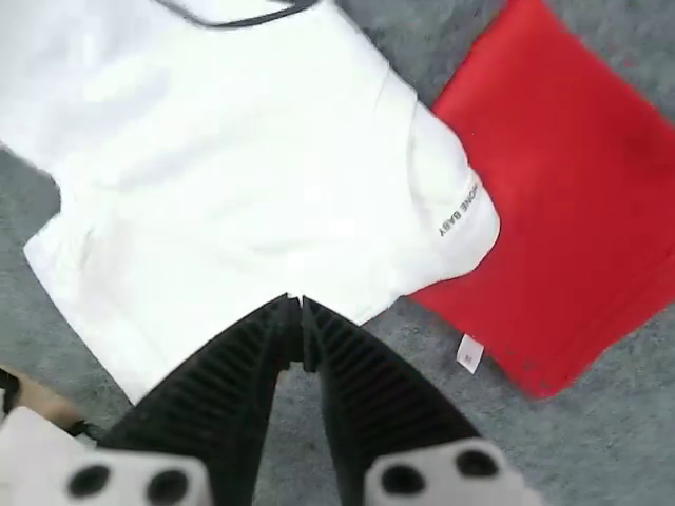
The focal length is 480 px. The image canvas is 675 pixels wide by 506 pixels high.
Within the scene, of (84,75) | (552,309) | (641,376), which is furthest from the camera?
(641,376)

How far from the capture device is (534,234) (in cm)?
23.7

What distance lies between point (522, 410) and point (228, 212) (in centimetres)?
21.6

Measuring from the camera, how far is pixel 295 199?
231 millimetres

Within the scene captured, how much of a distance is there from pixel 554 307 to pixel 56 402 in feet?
0.881

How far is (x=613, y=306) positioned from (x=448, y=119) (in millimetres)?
132

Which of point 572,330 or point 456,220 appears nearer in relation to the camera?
point 456,220

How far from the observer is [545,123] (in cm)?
22.3

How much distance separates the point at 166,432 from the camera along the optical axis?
84 millimetres

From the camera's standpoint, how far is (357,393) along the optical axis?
96 mm

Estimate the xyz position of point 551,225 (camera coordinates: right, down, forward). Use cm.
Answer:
(10.8, -1.1, 23.6)

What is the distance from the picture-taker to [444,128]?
0.710 feet

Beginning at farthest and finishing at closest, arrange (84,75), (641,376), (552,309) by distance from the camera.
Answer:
(641,376), (552,309), (84,75)

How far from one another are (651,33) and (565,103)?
0.061 meters

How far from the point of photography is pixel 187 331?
25.2cm

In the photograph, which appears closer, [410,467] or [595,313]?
[410,467]

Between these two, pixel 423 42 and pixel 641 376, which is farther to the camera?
pixel 641 376

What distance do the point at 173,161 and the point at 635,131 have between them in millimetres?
217

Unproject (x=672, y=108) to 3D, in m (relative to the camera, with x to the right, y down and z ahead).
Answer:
(0.174, -0.071, 0.245)

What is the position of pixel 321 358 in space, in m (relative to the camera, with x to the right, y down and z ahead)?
(-0.002, 0.026, 0.110)

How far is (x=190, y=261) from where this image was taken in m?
0.238

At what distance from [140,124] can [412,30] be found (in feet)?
0.424

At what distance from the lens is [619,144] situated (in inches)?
8.96
